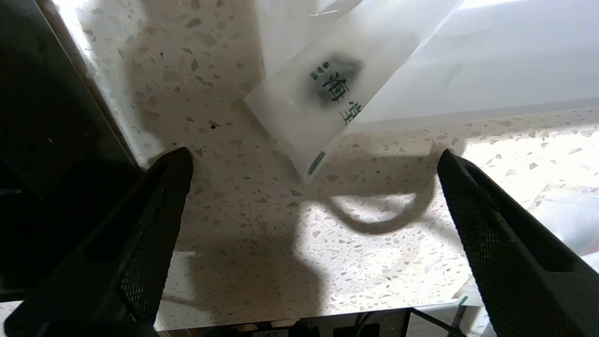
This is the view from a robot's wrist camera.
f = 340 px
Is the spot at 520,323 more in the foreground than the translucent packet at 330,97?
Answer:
yes
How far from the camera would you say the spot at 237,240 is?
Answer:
15.7 centimeters
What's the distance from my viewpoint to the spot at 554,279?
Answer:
7.6 centimeters
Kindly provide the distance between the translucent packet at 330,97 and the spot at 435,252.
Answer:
10.5 centimeters
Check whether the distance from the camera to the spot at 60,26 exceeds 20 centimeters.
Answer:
no
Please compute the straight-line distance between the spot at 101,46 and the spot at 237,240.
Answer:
9.5 centimeters
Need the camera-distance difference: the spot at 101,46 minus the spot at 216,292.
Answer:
-8.9 centimeters
